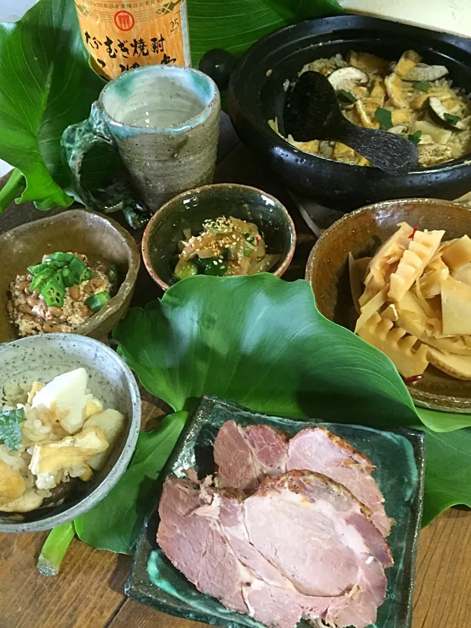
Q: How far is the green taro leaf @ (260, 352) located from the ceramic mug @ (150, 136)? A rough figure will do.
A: 16 cm.
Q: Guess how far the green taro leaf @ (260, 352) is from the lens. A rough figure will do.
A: 47 cm.
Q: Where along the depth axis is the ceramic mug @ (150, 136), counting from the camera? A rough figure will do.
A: 50 cm.
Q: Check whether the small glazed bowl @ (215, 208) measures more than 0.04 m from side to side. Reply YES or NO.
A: YES.
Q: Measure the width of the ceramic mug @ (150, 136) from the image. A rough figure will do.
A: 10 cm.
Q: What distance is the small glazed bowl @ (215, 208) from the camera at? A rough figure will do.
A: 54 cm.
